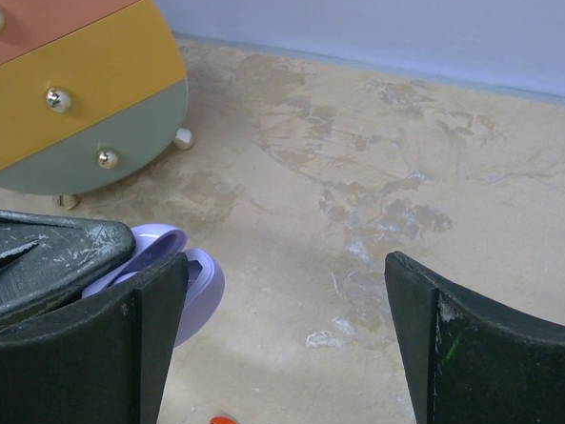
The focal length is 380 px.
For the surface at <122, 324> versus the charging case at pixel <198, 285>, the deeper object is the charging case at pixel <198, 285>.
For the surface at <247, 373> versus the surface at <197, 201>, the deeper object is the surface at <197, 201>.
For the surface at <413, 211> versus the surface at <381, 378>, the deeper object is the surface at <413, 211>.
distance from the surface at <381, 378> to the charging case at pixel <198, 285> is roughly 19.9 cm
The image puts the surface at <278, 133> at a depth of 44.7 cm.
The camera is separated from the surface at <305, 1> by 48.9 cm.
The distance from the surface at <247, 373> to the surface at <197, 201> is 19.3 cm.
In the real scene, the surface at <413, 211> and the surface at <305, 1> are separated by 31.8 cm, point to point.
